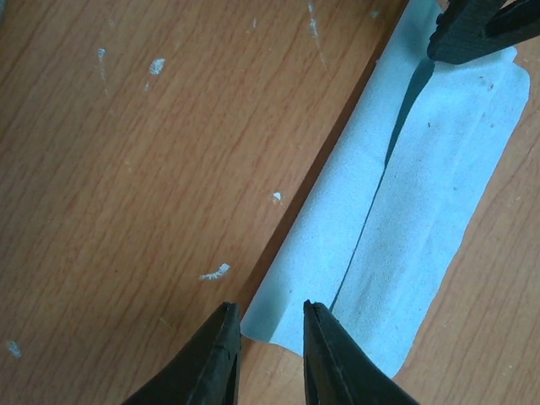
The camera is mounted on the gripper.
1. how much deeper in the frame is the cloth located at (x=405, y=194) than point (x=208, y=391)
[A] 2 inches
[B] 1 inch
A
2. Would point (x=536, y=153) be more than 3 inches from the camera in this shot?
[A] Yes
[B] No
A
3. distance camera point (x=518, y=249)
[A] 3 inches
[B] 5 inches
B
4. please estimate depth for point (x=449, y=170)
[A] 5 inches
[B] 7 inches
A
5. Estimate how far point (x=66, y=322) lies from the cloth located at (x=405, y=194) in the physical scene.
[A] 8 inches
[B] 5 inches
B
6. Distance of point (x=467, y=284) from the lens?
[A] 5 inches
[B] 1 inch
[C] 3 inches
A
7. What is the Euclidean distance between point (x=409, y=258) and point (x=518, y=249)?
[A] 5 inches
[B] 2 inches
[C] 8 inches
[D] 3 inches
B
